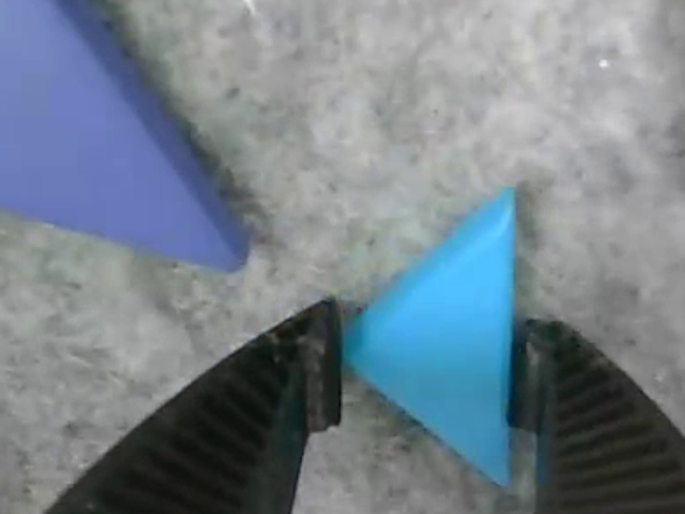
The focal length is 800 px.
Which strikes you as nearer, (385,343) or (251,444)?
(251,444)

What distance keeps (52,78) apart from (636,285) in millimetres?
88

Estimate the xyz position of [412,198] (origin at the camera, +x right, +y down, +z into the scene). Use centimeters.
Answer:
(1.0, -0.8, 11.5)

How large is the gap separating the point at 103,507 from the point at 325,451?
58 mm

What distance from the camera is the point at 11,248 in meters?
0.12

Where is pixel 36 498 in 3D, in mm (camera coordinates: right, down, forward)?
(-54, 42, 149)

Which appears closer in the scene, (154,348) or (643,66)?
(643,66)

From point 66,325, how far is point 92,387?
0.01 metres

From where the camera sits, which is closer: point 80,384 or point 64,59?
point 64,59

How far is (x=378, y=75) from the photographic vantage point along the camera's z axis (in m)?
0.10

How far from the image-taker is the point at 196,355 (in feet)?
0.43

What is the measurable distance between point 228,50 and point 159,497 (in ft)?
0.18

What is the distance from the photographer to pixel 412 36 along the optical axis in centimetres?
10.2

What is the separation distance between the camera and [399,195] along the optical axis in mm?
115

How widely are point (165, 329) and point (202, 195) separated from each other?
0.090 ft

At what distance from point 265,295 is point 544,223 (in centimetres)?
4.4

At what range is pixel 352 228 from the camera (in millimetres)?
119

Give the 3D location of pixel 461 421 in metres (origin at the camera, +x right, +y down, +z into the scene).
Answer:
(0.018, 0.025, 0.125)

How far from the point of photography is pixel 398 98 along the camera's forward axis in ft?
0.35

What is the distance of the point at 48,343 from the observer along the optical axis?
132mm

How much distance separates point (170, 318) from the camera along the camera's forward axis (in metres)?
0.13
